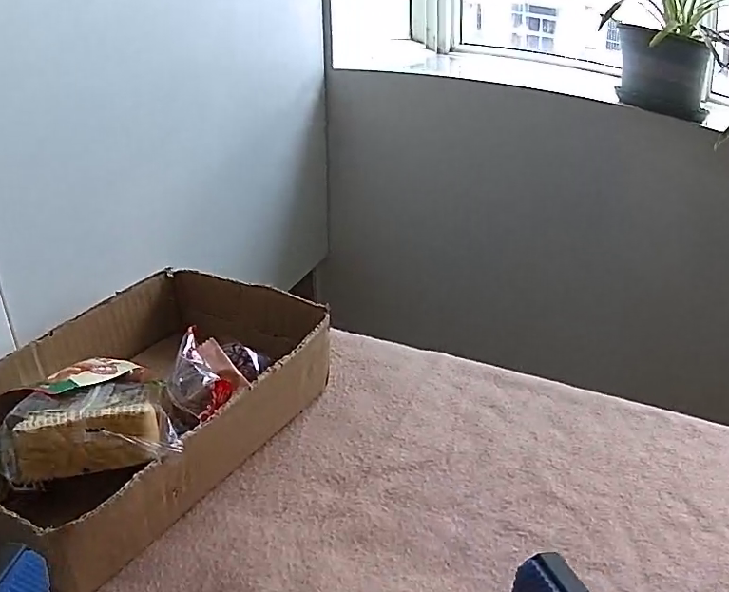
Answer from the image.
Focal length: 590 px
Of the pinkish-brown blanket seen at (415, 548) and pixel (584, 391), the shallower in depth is the pinkish-brown blanket seen at (415, 548).
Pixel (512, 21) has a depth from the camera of 143.1 centimeters.
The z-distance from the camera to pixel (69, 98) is 41.0 centimeters.
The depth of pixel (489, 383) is 45.2 centimeters.
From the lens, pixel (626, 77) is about 75.5 centimeters away.
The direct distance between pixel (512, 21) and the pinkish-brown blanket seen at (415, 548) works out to 148.4 centimeters.
